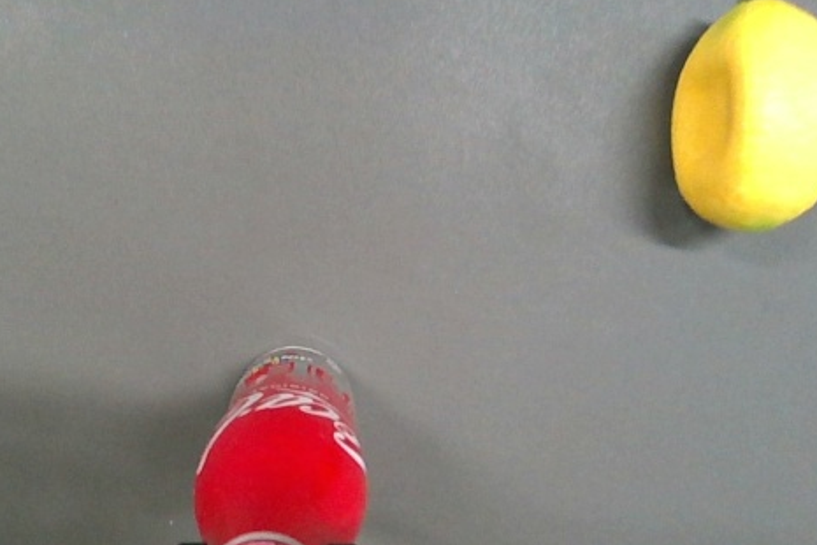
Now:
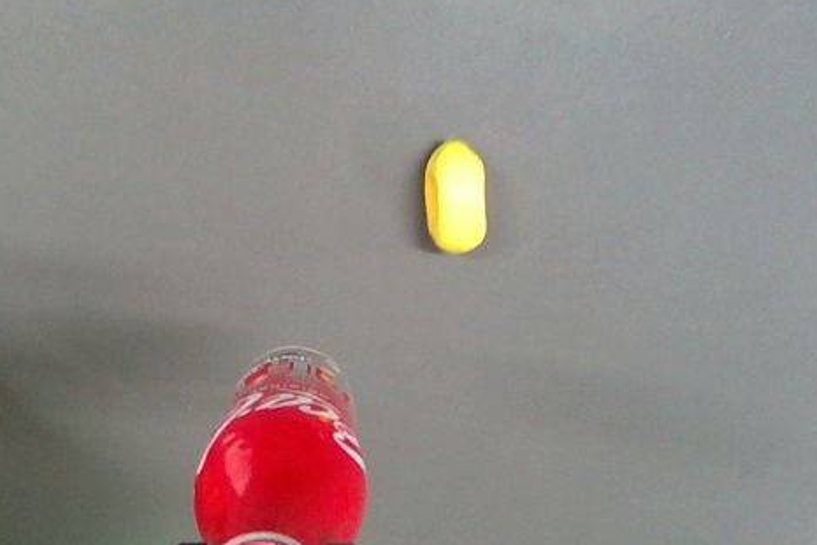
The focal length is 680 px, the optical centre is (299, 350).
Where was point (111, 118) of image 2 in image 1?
out of view
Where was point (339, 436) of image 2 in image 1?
moved
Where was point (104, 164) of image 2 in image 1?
[65, 13]
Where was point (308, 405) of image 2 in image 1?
moved
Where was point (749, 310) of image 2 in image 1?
out of view
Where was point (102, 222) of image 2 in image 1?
[50, 128]
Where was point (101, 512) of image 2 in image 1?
out of view
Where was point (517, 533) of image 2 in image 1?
out of view
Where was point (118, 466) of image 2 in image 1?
out of view
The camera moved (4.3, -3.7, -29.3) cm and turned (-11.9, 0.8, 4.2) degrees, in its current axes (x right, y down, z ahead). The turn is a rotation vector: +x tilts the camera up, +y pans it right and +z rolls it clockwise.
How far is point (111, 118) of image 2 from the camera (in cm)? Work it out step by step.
Match in image 1: out of view, so can't triangulate
Depth ≈ 52.1 cm
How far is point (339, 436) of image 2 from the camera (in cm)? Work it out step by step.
Match in image 1: it moved, so can't triangulate
Depth ≈ 19.8 cm
